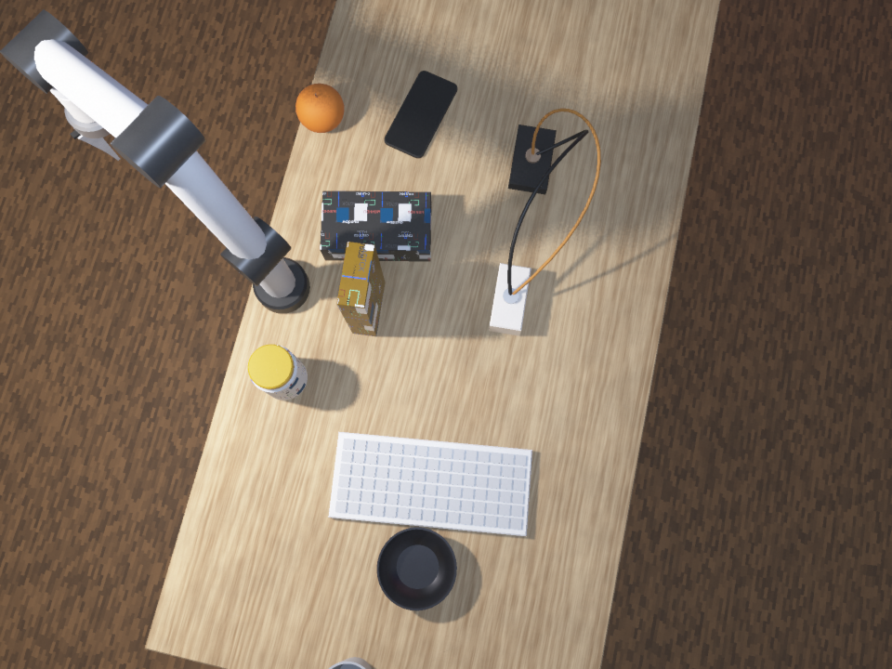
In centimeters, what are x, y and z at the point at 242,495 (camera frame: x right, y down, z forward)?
(-31.3, 24.8, 120.7)

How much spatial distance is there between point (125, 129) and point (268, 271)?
0.309m

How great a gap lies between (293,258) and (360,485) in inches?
15.20

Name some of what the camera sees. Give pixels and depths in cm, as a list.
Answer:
- keyboard (431, 483): 119.7 cm
- box (361, 289): 108.1 cm

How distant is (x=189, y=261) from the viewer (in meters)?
2.179

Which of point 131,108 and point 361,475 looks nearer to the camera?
point 131,108

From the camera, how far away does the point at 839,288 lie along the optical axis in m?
2.161

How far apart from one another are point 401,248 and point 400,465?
338mm

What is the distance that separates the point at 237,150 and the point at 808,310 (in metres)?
1.662

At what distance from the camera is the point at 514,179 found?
129.0 centimetres

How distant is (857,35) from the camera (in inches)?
91.59

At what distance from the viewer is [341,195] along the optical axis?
1252 millimetres

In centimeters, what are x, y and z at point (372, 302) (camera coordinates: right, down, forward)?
(-10.8, -4.7, 114.8)

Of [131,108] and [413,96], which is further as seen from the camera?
[413,96]

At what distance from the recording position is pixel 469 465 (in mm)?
1200

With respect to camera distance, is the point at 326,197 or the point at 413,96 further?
the point at 413,96

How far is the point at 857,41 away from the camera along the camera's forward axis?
2.322 metres

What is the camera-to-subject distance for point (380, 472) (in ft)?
3.930
